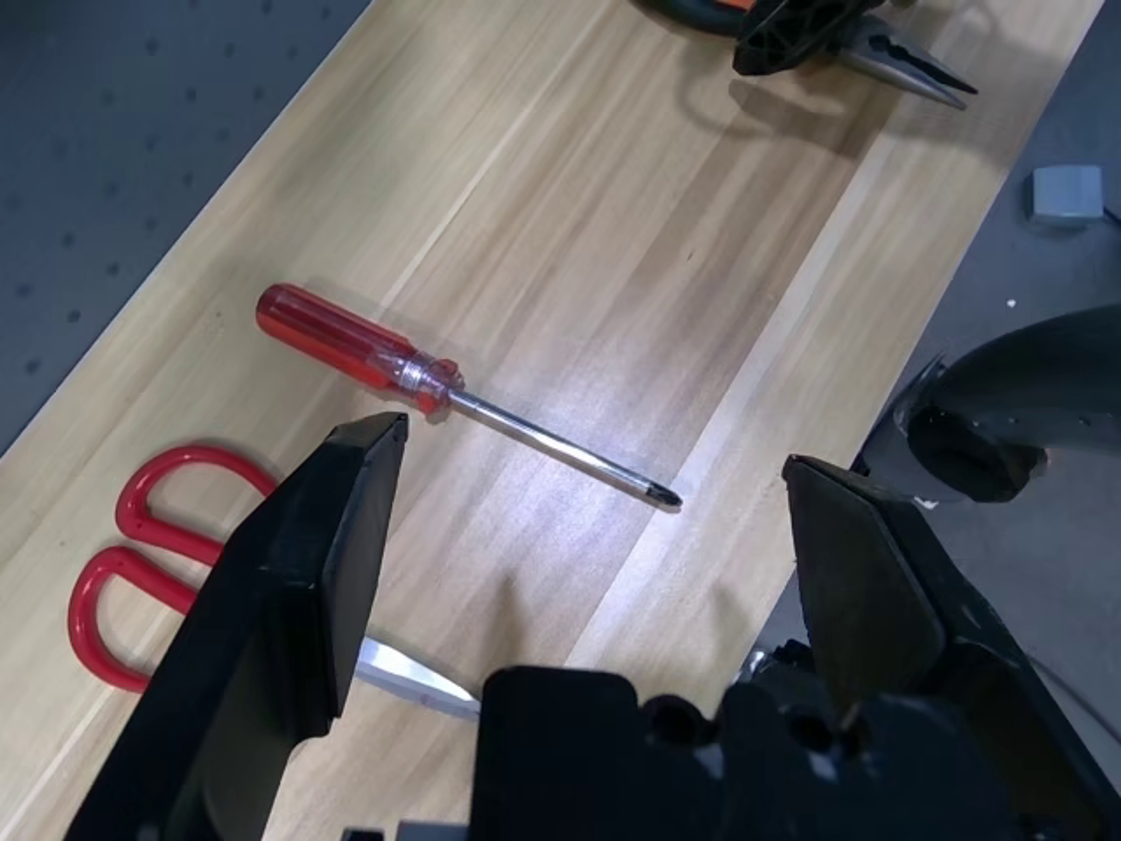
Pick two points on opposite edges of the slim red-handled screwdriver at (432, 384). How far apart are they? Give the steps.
Actual span ≈ 18.1 cm
Opposite edges: (261, 299), (675, 506)
Span in pixels = sqrt((675 - 261)^2 + (506 - 299)^2) = 463 px
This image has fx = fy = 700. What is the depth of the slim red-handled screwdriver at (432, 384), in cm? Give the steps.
Depth = focal length * actual span / span in pixels = 700 * 18.1 / 463 = 27.4 cm
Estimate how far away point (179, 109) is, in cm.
26.1
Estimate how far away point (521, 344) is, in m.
0.27
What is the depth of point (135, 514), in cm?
27.5
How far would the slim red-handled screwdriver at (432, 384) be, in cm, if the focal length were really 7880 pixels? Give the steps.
Depth = focal length * actual span / span in pixels = 7880 * 18.1 / 463 = 308.1 cm
